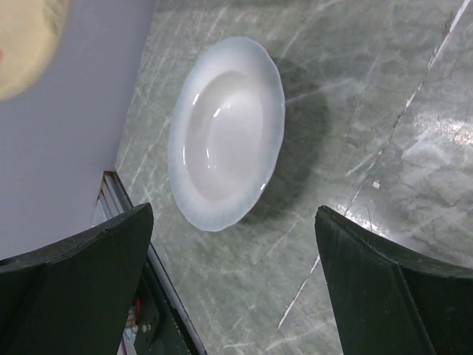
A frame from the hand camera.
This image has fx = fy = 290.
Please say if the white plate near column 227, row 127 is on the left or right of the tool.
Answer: Left.
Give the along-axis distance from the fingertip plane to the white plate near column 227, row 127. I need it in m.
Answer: Approx. 0.155 m.
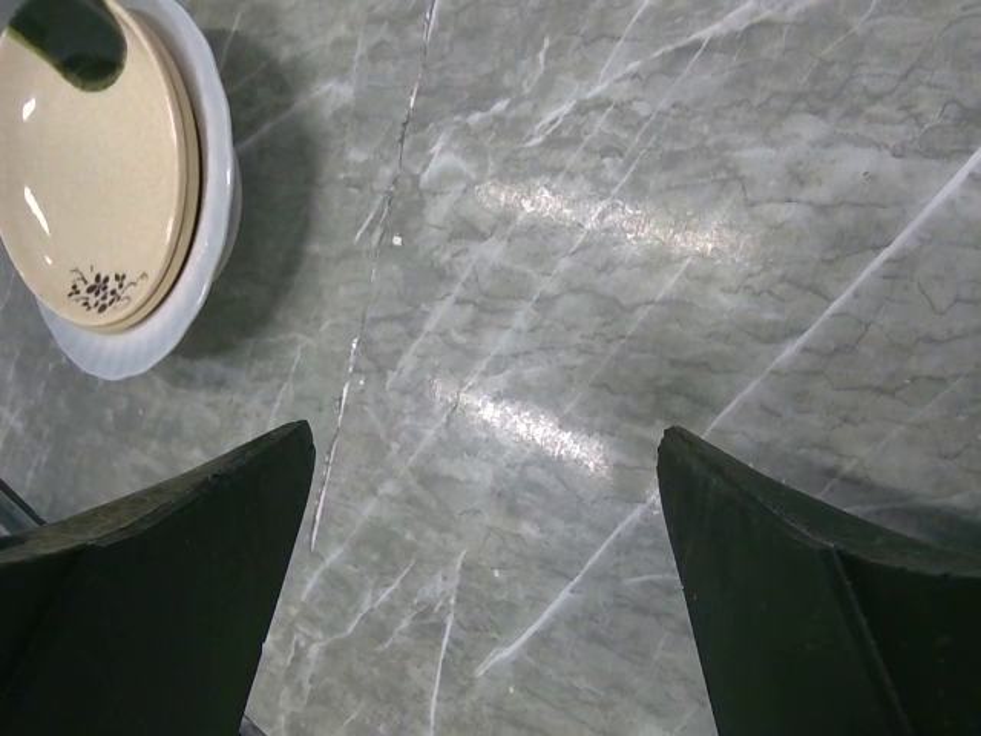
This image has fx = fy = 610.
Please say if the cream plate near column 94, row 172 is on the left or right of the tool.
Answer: Left.
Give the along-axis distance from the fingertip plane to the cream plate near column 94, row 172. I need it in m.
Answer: Approx. 0.178 m.
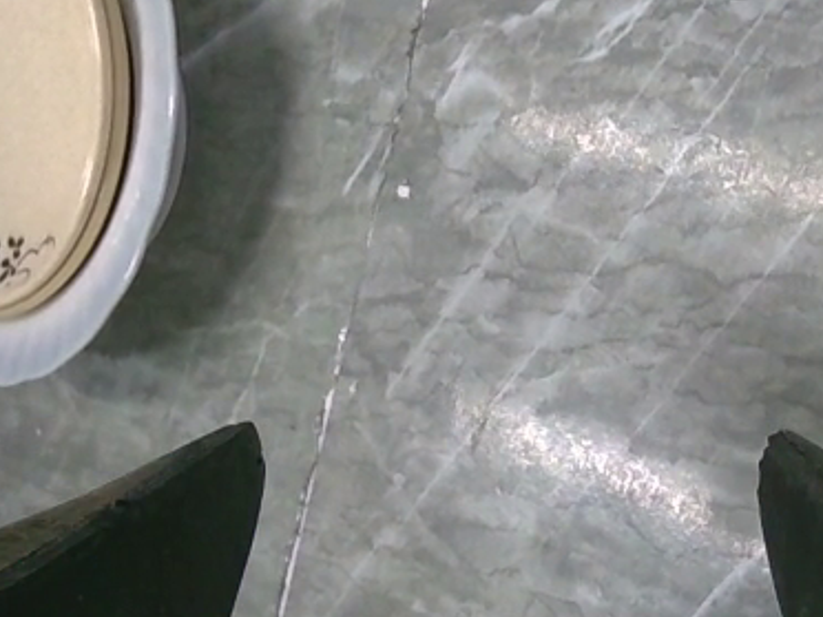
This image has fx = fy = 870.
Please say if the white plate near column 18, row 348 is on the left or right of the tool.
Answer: Left.
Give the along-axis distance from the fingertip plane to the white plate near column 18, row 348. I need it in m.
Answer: Approx. 0.104 m.
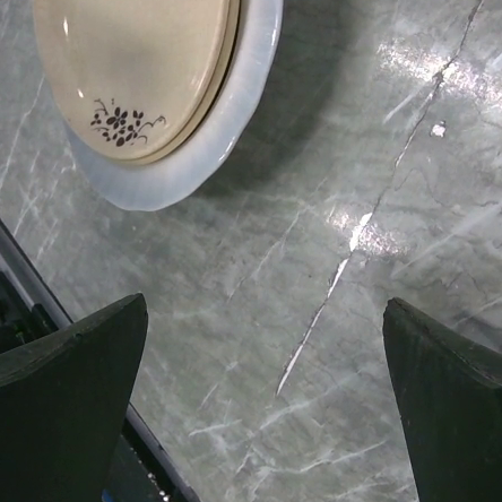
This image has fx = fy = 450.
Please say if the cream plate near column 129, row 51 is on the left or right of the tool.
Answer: Left.
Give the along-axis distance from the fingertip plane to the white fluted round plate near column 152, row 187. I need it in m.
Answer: Approx. 0.086 m.
